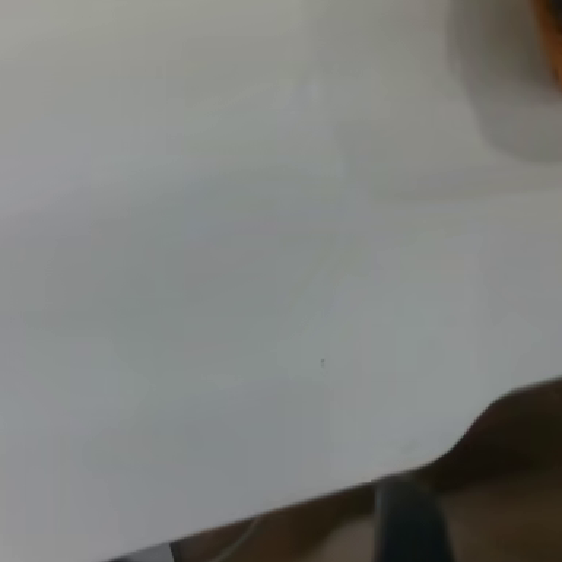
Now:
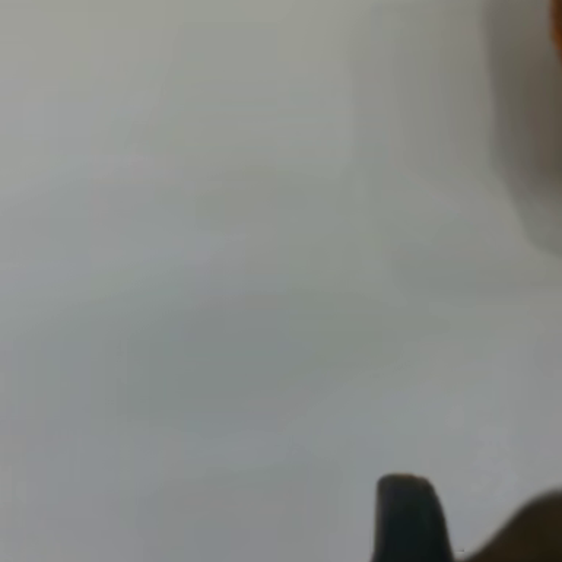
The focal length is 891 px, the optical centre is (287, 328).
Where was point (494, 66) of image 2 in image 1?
out of view
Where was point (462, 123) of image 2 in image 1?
[416, 21]
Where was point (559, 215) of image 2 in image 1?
[519, 114]
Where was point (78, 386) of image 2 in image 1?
[49, 327]
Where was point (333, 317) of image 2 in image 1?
[298, 238]
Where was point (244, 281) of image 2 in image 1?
[206, 206]
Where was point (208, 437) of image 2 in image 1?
[184, 368]
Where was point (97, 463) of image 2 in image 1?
[77, 402]
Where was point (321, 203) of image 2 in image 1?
[278, 118]
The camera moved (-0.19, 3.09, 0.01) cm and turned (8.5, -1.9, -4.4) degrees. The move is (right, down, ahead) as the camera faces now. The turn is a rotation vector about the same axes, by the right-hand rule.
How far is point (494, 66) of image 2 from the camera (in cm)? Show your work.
Same point in image 1: out of view, so can't triangulate
Depth by eye ≈ 56.2 cm
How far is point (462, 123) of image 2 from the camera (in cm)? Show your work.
Same point in image 1: (416, 21)
Lens distortion: small
Corrected for the turn = (416, 21) rotated by (-8.5, 1.9, 4.4) degrees = (458, 173)
Shift in y = 173 - 123 = 50 px
Pixels from centre = 173 - 328 = -155 px
Depth = (focal length · move down - pixels from centre · move ahead) / shift = (891 · 3.09 - (-155) · 0.01) / 50 = (2753.19 - (-1.55)) / 50 = 2754.74 / 50 = 55.1 cm
